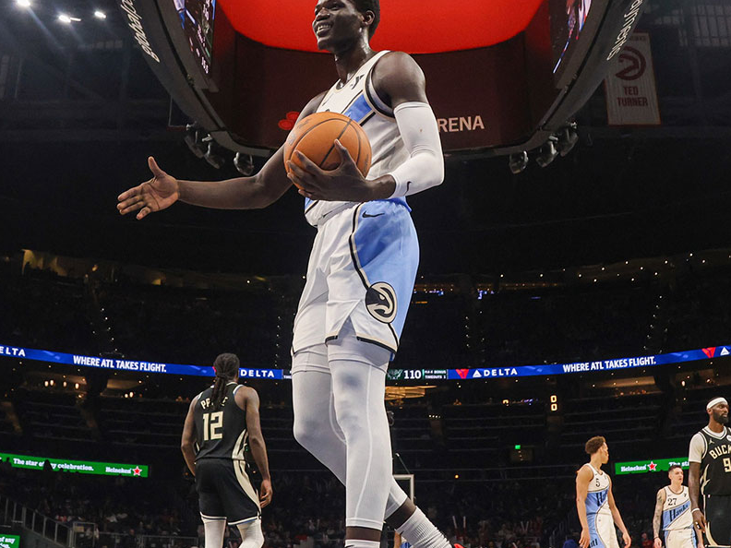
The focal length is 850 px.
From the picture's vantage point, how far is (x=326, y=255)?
305 centimetres

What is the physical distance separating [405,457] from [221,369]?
24301 mm

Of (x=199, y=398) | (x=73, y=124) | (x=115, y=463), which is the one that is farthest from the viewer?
(x=115, y=463)

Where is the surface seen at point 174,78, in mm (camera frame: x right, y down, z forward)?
(-1296, -1327, 5740)

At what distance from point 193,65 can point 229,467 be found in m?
2.72

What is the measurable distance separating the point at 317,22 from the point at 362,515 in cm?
187

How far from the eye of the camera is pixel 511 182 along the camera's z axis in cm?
2865

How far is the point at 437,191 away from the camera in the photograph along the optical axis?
28917 millimetres

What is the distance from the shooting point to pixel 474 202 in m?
30.1

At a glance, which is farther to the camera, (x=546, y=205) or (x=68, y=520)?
(x=546, y=205)

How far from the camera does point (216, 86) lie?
631cm

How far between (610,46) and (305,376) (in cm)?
359

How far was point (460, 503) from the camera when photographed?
28.5 meters

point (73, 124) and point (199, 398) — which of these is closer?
point (199, 398)

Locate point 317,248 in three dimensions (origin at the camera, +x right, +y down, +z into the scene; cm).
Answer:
(-18, -9, 314)

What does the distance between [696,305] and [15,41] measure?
73.9 ft

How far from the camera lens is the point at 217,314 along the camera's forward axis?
30.6 m

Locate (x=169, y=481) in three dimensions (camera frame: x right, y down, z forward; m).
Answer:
(-6.53, 6.90, 28.22)

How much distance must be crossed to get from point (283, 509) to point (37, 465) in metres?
7.95

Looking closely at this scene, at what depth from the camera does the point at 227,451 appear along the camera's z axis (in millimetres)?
5646

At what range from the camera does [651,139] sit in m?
24.8

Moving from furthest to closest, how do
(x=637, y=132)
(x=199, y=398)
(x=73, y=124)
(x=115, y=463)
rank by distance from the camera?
(x=115, y=463), (x=73, y=124), (x=637, y=132), (x=199, y=398)

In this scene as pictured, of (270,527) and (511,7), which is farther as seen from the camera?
(270,527)
